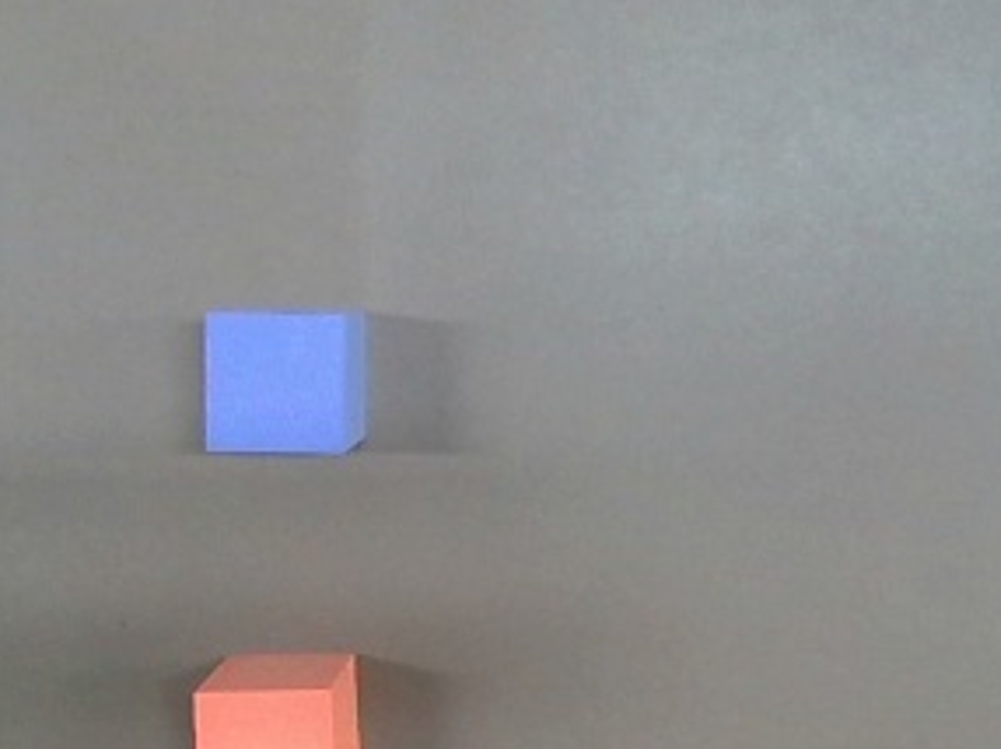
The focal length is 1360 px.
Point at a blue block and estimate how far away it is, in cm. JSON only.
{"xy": [288, 376], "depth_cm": 58.2}
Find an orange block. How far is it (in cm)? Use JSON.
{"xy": [274, 712], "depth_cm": 59.8}
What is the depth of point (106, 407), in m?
0.652
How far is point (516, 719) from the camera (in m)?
0.661
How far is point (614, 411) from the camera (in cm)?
64.1
